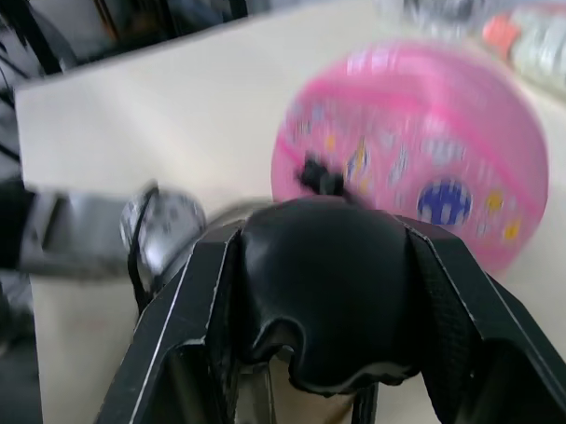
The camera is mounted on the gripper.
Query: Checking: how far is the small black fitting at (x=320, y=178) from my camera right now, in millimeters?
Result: 198 millimeters.
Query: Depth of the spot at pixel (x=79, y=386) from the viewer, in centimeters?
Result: 26.0 centimeters.
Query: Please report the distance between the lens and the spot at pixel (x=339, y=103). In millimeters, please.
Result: 219 millimeters.
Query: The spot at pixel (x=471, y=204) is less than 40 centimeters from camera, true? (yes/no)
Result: Yes.
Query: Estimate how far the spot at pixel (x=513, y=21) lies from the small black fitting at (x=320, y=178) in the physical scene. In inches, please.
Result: 20.4 inches.
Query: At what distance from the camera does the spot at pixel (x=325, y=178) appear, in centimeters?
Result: 19.6 centimeters.
